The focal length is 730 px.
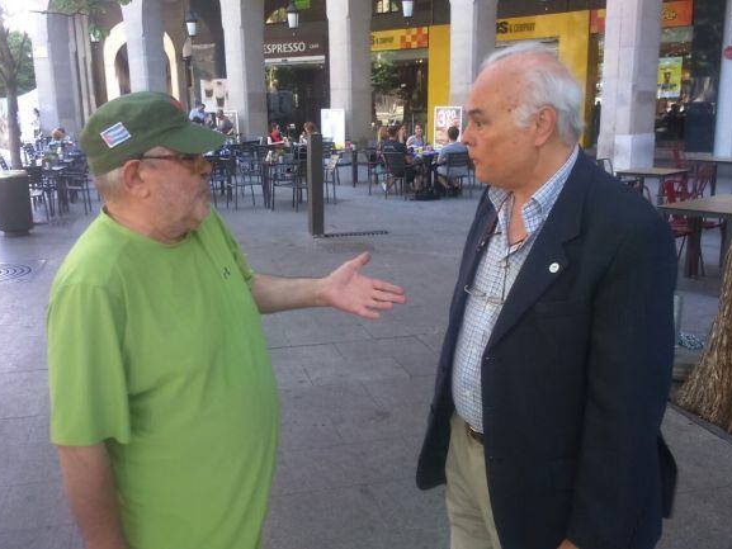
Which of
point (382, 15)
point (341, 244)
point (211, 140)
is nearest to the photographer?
point (211, 140)

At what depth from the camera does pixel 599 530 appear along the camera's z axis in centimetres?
179

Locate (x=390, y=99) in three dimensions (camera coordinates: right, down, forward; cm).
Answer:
(91, -660, 2735)

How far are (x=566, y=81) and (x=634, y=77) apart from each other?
14.5 m

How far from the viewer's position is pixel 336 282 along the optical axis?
2.39 m

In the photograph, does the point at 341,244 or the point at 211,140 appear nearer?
the point at 211,140

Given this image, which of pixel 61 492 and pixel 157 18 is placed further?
pixel 157 18

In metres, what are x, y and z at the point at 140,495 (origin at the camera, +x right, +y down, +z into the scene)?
(-0.56, 0.54, 1.78)

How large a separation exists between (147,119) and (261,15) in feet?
68.2

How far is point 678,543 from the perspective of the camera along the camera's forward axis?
3.14 meters

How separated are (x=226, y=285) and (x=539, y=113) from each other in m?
0.93

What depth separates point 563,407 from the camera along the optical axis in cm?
184

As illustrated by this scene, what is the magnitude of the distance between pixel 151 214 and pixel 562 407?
1.14 meters

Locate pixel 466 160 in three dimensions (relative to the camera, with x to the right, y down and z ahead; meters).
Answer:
(1.92, -2.19, 13.92)

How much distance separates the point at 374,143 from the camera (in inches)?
729

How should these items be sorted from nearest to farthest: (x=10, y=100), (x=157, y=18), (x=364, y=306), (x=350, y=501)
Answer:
1. (x=364, y=306)
2. (x=350, y=501)
3. (x=10, y=100)
4. (x=157, y=18)

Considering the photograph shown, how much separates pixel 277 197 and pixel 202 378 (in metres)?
13.6

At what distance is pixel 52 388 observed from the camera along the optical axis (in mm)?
1589

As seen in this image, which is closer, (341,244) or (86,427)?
(86,427)

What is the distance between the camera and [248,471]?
1919 mm

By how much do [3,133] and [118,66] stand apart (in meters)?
7.24

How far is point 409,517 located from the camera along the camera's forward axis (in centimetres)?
336

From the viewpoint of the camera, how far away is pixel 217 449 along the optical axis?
1.83m
